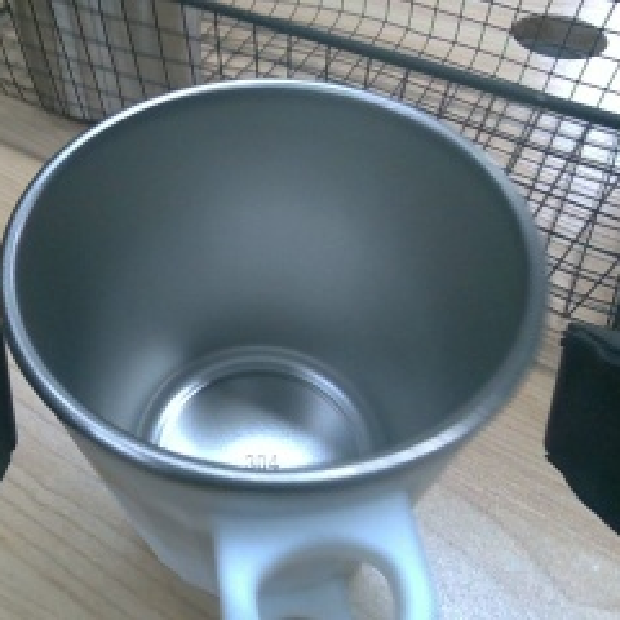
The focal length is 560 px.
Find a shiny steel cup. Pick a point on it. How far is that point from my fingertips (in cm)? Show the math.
Where the fingertips would meet: pixel (273, 342), depth ~ 11.2 cm
Shiny steel cup: pixel (272, 280), depth ~ 13.8 cm
Ahead = object depth - fingertip depth = 13.8 - 11.2 = 2.6 cm
Right of the fingertips ~ 0.2 cm
Down from the fingertips ~ -1.4 cm
Straight-line distance = sqrt(ahead**2 + right**2 + down**2) = sqrt(2.6**2 + 0.2**2 + (-1.4)**2) = 3.0 cm
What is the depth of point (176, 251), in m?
0.136
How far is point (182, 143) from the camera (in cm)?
12.2
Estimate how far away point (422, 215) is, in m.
0.115
